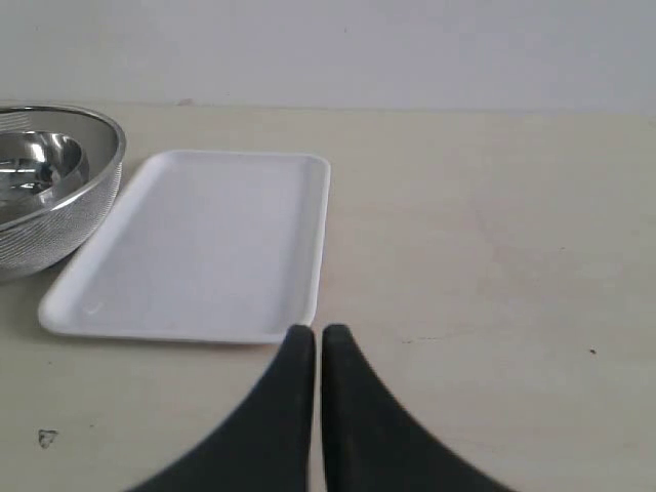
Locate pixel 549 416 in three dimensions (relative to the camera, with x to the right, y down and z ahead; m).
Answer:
(0.130, 0.111, 0.296)

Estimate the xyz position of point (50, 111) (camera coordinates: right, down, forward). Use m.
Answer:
(-0.253, -0.105, 0.470)

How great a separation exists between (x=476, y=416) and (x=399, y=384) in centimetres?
4.7

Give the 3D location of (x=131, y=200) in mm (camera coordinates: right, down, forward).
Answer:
(-182, -24, 477)

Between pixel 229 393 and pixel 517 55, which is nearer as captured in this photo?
pixel 229 393

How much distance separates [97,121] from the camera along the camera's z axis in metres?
0.450

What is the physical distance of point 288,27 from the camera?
0.607 m

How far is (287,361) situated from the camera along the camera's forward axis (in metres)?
0.096

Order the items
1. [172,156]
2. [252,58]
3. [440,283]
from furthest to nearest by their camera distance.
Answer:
[252,58], [172,156], [440,283]

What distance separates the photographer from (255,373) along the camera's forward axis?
1.050ft

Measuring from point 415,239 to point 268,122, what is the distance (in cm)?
28.9

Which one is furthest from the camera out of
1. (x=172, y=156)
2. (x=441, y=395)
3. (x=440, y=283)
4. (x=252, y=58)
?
(x=252, y=58)

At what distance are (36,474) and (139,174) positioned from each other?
11.96 inches

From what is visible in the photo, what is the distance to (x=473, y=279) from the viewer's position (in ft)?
1.290

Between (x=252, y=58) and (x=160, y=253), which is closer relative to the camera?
(x=160, y=253)

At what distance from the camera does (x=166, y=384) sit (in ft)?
1.026

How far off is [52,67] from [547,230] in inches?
24.41

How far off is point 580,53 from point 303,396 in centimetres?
64.5

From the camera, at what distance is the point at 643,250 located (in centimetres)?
42.3

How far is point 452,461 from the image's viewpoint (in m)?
0.066

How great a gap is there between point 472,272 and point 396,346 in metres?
0.104

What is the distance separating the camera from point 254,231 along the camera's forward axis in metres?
0.444

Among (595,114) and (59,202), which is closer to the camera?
(59,202)
